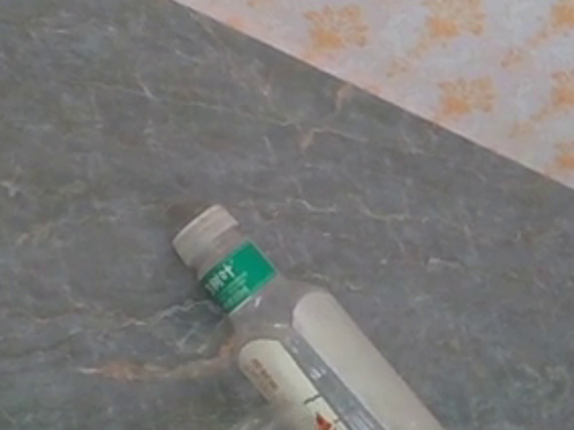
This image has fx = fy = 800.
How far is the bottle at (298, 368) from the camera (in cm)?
46.8
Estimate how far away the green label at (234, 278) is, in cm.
48.0
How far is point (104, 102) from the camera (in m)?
0.542
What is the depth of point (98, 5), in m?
0.583
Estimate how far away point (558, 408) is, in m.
0.621
